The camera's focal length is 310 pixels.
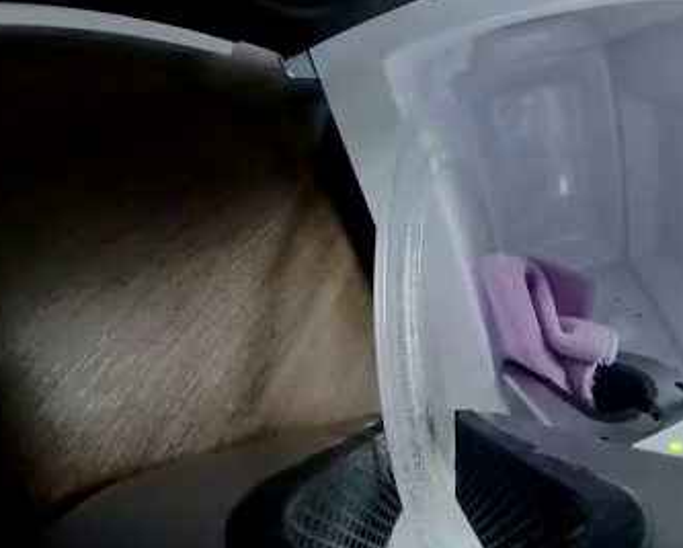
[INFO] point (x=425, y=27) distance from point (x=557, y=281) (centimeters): 16.7
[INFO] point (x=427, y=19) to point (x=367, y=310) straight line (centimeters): 14.2
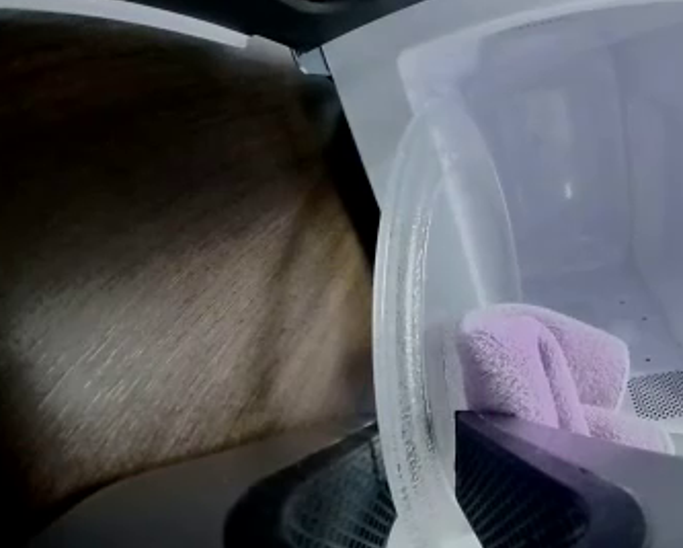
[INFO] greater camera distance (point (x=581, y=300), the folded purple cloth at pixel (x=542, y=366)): point (x=581, y=300)
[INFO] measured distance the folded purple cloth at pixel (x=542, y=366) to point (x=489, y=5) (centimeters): 13.6
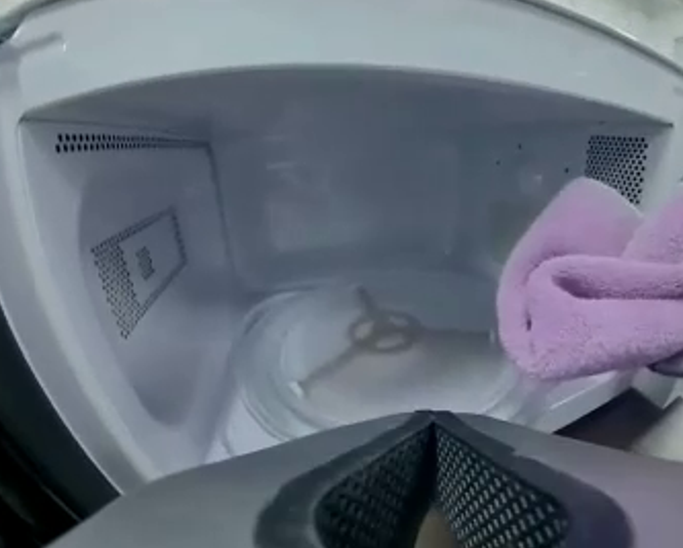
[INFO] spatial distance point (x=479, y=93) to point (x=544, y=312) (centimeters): 8.9
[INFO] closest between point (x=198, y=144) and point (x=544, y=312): point (x=544, y=312)
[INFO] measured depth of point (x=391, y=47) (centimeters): 7.9
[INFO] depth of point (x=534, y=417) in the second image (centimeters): 8.7
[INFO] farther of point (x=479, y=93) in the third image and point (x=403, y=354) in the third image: point (x=403, y=354) in the third image
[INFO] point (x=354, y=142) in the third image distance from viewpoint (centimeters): 32.4
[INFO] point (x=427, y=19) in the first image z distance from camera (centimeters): 9.1
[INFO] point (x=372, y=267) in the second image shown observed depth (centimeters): 17.4
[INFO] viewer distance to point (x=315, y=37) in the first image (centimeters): 9.7
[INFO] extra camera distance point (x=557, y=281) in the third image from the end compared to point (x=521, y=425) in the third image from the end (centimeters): 9.1
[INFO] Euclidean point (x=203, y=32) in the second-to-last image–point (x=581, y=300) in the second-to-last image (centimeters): 40.3
